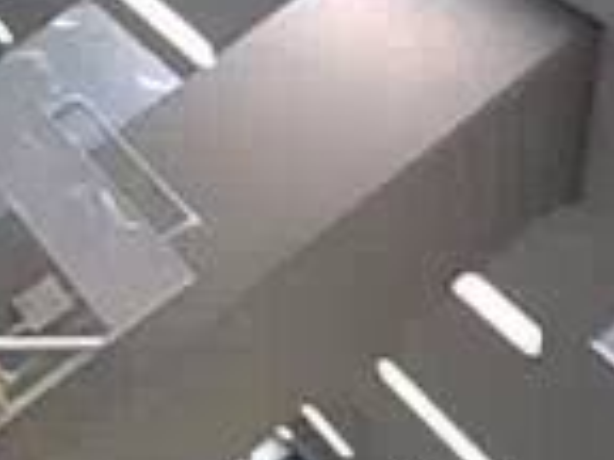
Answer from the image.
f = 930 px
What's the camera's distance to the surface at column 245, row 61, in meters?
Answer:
2.619
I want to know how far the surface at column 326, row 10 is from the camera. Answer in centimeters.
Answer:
267.0
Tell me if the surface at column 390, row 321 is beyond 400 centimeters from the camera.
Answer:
no
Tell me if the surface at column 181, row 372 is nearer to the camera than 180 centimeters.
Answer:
no
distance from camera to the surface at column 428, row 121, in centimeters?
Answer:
240.6
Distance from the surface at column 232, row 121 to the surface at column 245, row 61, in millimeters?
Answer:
210
